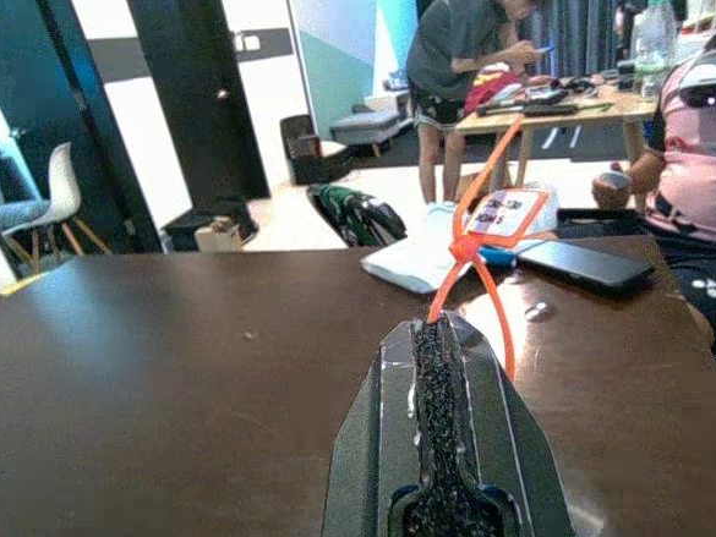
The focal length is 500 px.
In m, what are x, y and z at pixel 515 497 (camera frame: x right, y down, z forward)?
(0.020, 0.029, 0.063)

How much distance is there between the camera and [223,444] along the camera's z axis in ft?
1.401

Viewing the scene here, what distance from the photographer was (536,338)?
0.484 metres

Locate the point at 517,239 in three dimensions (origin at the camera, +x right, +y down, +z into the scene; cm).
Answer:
(2.9, -0.5, 9.0)

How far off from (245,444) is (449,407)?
0.385m

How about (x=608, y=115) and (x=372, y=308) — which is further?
(x=608, y=115)

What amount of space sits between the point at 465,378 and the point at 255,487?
34.5 cm

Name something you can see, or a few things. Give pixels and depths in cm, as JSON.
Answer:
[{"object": "small printed tag", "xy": [509, 209], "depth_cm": 10.3}, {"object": "thin orange strap", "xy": [465, 246], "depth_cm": 9.9}]

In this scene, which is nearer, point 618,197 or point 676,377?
point 676,377

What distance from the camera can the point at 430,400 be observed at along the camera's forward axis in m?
0.077

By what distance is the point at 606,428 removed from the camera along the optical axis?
364 millimetres

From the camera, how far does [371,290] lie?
0.644 meters

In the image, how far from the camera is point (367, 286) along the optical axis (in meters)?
0.654

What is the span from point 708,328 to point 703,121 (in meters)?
0.411

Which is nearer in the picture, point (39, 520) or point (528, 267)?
point (39, 520)

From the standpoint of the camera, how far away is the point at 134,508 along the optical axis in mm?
380

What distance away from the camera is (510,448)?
0.068m

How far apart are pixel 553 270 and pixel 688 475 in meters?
0.297
